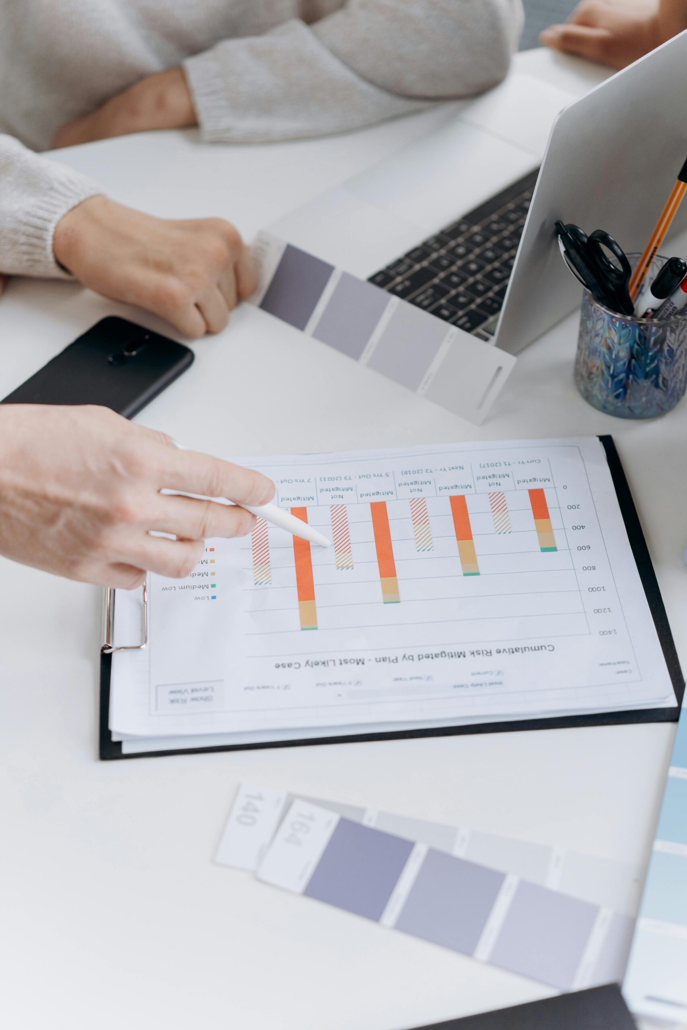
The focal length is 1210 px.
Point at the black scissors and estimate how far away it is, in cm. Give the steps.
Location: (597, 266)
Opposite edges: (562, 221), (634, 313)
Size in pixels = sqrt((634 - 562)^2 + (313 - 221)^2) = 117 px
Real size ≈ 7.2 cm
Depth = focal length * real size / size in pixels = 1210 * 7.2 / 117 = 74.5 cm
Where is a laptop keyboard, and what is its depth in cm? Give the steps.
Location: (466, 264)
Opposite edges: (418, 307), (538, 173)
Size in pixels = sqrt((538 - 418)^2 + (307 - 173)^2) = 180 px
Real size ≈ 13.4 cm
Depth = focal length * real size / size in pixels = 1210 * 13.4 / 180 = 90.1 cm
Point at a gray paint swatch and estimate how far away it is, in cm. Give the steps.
Location: (544, 934)
Opposite edges: (522, 975), (566, 895)
Size in pixels = sqrt((566 - 522)^2 + (975 - 895)^2) = 91 px
Real size ≈ 4.6 cm
Depth = focal length * real size / size in pixels = 1210 * 4.6 / 91 = 61.2 cm
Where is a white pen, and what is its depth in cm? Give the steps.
Location: (279, 518)
Opposite edges: (172, 442), (331, 545)
Size in pixels = sqrt((331 - 172)^2 + (545 - 442)^2) = 189 px
Real size ≈ 11.2 cm
Depth = focal length * real size / size in pixels = 1210 * 11.2 / 189 = 71.7 cm
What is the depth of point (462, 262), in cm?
90.9
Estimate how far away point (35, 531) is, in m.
0.667
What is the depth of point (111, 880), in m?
0.629
